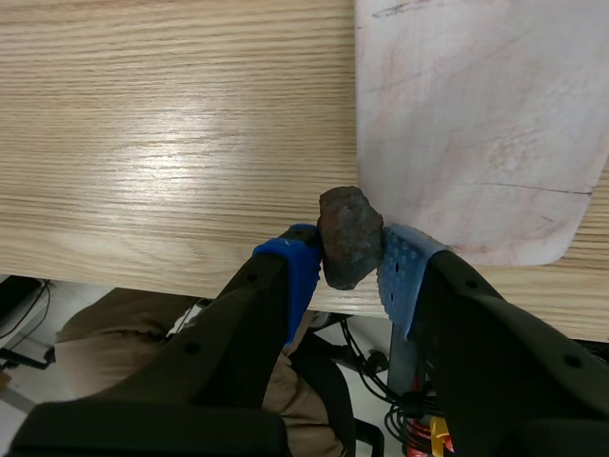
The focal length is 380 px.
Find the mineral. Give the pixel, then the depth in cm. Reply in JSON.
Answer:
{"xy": [349, 236], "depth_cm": 12.6}

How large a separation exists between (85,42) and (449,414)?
15.5cm

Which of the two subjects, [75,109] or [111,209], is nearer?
[75,109]

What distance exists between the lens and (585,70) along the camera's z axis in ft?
0.274

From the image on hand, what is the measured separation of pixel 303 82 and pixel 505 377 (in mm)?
92

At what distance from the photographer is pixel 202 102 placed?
0.119 meters

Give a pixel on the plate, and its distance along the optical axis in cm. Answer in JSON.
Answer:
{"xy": [476, 114], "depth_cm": 9.4}

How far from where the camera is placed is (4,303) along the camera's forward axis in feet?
3.229

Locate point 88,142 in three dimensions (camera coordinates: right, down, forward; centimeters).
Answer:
(-8.2, -3.5, 13.8)

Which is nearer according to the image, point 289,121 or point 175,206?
point 289,121

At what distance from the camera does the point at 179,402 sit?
2.48 inches

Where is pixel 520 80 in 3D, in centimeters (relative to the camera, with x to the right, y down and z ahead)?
(5.0, -3.7, 8.7)

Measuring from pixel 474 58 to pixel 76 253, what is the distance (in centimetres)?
18.5

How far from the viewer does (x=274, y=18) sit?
100 mm

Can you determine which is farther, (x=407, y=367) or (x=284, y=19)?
(x=407, y=367)

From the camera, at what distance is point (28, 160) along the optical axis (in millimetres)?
151

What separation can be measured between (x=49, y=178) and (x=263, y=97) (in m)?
0.104

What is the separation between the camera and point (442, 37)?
0.280ft

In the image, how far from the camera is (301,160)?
12.4 cm
